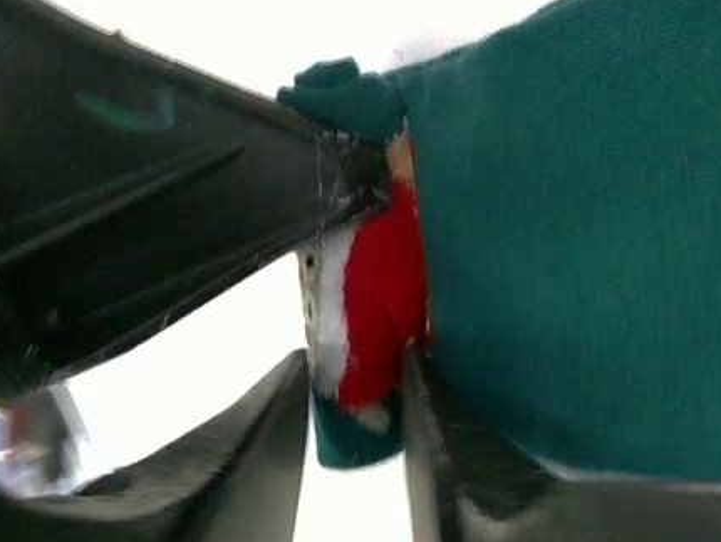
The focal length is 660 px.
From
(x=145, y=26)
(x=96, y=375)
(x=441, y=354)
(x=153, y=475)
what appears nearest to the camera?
(x=153, y=475)

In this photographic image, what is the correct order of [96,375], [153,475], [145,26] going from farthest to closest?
[96,375] → [145,26] → [153,475]

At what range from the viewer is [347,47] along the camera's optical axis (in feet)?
0.54

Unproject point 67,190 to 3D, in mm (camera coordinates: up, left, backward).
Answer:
(14, 50, -114)

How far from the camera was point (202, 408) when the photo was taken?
0.26 metres

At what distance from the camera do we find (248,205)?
129 mm

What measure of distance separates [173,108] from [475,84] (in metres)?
0.06

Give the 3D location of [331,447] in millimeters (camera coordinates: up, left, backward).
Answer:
(-38, 6, -143)

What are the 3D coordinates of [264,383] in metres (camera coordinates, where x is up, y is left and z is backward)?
(-0.021, 0.018, -0.121)

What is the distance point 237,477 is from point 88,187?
5.9 centimetres

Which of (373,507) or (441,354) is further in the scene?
(373,507)

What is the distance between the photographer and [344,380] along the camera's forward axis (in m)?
0.14

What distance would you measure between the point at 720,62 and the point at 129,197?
0.314 feet

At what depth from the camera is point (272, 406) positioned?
0.368 feet

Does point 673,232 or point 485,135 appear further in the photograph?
point 485,135

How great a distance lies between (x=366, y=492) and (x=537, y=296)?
9.3cm

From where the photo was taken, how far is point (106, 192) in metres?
0.12

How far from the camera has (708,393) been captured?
9.7 centimetres

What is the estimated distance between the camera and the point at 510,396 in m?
0.12

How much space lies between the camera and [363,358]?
0.14m

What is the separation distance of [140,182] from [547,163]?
7.2 cm

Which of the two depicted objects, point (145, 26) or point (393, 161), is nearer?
point (393, 161)

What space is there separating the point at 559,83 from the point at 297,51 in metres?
0.09
